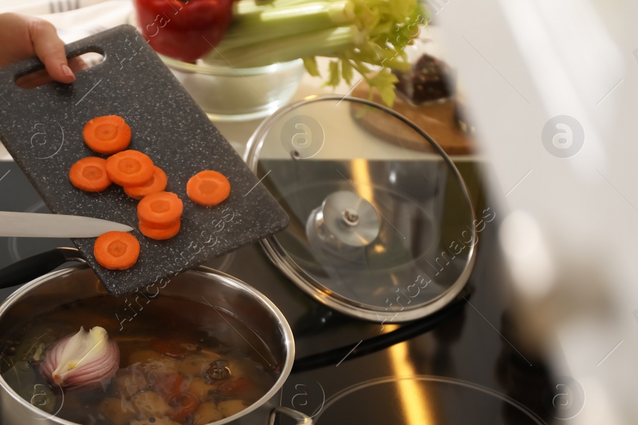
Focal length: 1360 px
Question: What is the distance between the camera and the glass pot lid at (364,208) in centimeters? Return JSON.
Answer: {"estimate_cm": 124}

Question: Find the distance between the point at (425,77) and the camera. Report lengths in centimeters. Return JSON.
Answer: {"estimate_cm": 142}

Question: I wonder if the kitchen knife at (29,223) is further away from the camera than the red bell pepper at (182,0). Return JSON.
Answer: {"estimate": false}

